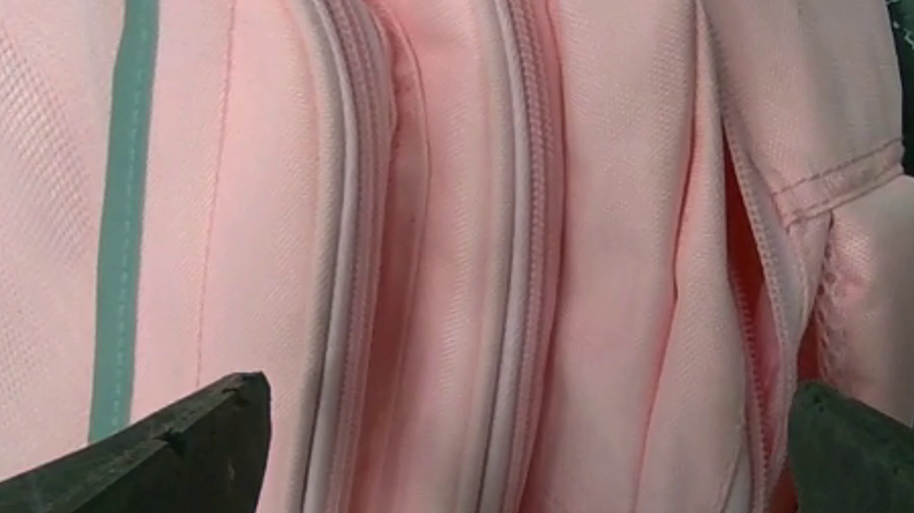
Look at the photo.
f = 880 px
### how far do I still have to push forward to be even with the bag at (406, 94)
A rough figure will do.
Around 5 cm forward.

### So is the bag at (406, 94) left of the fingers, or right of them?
Left, no doubt.

